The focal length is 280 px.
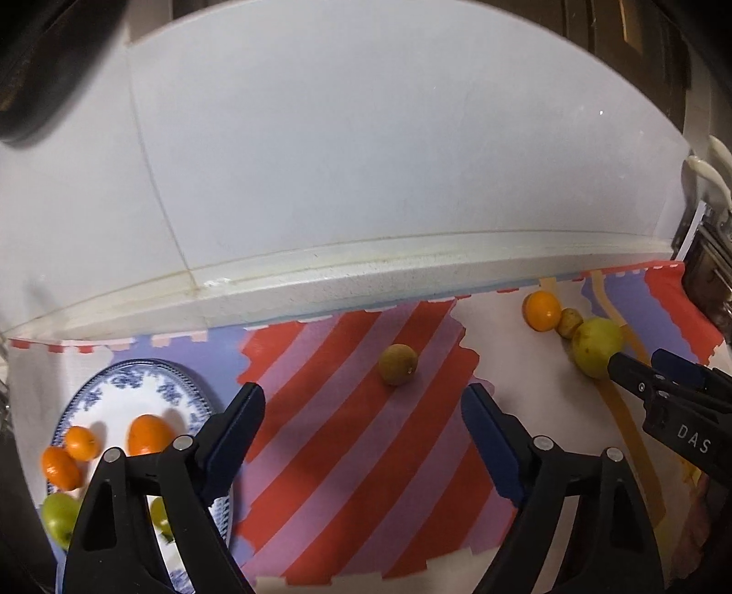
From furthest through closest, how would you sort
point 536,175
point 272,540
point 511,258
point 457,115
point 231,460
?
point 511,258 → point 536,175 → point 457,115 → point 272,540 → point 231,460

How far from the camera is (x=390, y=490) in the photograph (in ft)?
0.451

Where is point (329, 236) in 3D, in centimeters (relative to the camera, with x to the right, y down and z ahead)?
(-2.4, -5.4, 19.8)

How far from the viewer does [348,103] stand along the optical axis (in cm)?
13.2

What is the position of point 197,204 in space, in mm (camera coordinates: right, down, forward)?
(-112, -72, 158)

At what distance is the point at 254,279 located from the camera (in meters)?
0.205

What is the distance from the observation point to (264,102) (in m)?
0.122

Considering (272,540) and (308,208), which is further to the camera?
(308,208)

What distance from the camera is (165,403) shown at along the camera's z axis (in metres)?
0.167

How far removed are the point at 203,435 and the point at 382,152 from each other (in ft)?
0.578

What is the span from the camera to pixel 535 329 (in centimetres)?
21.3

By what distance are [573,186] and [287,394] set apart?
302 mm

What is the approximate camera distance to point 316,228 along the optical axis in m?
0.191

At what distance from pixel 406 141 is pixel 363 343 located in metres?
0.146

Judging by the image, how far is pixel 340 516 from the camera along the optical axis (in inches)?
4.99

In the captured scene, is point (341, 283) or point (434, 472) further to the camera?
point (341, 283)

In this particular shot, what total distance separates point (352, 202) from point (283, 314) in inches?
4.04
